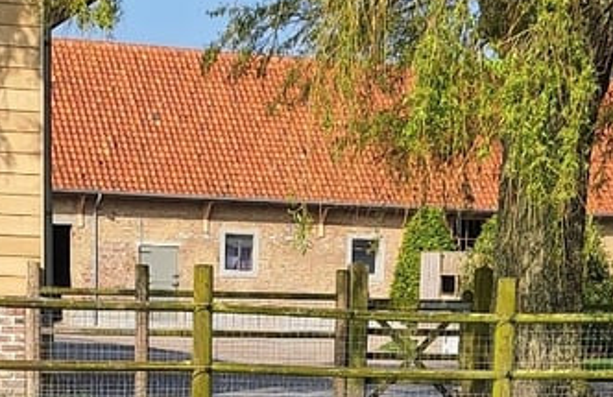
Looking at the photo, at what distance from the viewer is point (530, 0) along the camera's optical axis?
6187 mm

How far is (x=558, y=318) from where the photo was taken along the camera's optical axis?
7.01 metres

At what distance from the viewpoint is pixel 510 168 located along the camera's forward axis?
6312mm

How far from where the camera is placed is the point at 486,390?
820cm

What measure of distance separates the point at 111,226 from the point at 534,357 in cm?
1361

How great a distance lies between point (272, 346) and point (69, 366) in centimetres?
848

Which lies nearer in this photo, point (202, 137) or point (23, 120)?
point (23, 120)

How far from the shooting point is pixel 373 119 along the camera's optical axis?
7040 mm

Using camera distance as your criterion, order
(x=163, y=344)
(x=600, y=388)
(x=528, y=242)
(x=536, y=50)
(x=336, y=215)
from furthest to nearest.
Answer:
(x=336, y=215) > (x=163, y=344) > (x=600, y=388) > (x=528, y=242) > (x=536, y=50)

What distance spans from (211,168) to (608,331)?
12736 mm

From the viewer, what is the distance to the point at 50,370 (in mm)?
6636

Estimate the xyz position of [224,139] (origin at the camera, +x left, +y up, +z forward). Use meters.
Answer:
(1.92, 1.37, 21.90)

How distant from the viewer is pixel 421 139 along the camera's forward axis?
241 inches

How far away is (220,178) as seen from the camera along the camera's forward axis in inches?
828

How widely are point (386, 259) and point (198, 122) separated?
5613mm

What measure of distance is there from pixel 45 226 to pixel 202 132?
13.6 m

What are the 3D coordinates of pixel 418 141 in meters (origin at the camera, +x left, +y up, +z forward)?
(-0.71, 0.36, 6.14)

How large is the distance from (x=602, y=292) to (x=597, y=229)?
504 centimetres

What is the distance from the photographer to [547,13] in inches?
233

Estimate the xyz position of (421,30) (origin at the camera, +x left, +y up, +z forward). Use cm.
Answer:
(-80, 117, 668)

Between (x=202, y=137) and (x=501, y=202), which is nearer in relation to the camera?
(x=501, y=202)

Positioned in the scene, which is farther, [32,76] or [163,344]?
[163,344]

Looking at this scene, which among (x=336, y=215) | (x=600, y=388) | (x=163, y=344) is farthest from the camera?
(x=336, y=215)
